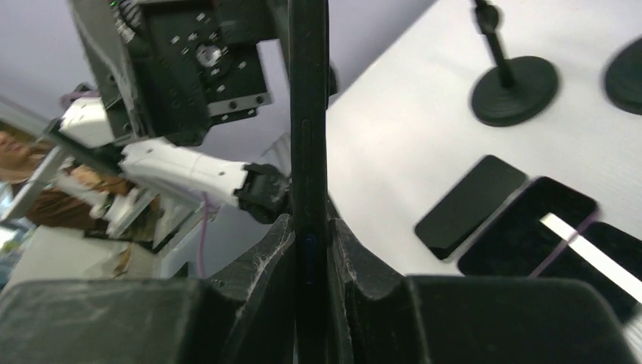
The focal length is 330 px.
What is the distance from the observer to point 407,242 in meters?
0.457

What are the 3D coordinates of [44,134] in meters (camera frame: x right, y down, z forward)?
(-0.378, -0.063, 0.445)

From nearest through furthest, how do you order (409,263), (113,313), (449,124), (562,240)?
(113,313)
(562,240)
(409,263)
(449,124)

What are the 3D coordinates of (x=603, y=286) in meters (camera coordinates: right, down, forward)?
(0.257, 0.095, 0.292)

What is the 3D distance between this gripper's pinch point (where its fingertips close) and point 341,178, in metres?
0.472

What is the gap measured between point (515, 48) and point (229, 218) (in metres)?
0.693

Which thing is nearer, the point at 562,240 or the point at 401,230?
the point at 562,240

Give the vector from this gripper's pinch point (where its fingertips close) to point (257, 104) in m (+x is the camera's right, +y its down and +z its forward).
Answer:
(-0.042, -0.074, 0.090)

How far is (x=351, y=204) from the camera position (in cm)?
56.7

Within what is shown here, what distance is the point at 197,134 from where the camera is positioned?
228mm

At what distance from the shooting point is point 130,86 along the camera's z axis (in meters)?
0.163

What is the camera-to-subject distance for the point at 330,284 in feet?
0.335

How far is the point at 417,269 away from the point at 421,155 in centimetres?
18.1

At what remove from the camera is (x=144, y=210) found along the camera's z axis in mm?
1331

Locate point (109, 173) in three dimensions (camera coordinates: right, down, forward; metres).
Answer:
(-0.341, -0.012, 0.528)

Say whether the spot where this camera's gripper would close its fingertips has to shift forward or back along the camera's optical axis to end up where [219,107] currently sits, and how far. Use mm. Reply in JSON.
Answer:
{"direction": "forward", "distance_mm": 81}

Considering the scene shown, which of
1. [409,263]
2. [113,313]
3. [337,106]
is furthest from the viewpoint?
[337,106]

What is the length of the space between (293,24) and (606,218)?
376 mm

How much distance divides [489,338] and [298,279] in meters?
0.081

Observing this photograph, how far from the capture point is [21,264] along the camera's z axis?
1.684 meters

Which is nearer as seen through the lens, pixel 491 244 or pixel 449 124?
pixel 491 244

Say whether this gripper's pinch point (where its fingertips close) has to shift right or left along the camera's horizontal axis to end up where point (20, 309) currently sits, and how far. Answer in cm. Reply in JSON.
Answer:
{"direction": "left", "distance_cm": 2.6}

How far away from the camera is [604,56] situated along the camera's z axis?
0.398 m

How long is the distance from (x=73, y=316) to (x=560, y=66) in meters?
0.554

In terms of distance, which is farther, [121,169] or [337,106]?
[337,106]

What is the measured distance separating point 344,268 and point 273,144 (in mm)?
789

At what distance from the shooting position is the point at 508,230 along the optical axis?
14.46 inches
